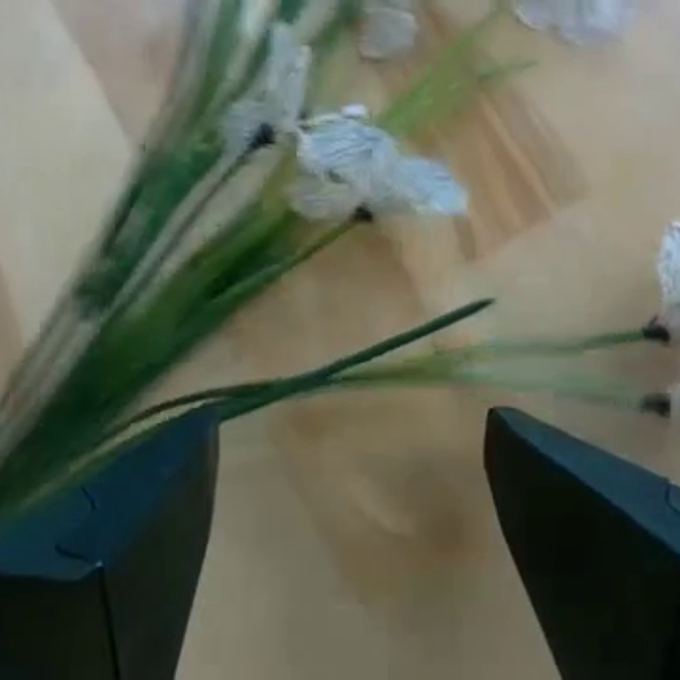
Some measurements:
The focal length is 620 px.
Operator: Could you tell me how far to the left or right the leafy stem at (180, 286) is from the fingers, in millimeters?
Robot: Relative to the jaws, the side-to-side position of the leafy stem at (180, 286) is 40 millimeters left.
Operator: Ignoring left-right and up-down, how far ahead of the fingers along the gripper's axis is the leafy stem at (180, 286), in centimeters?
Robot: The approach depth from the fingertips to the leafy stem at (180, 286) is about 4.3 centimeters.
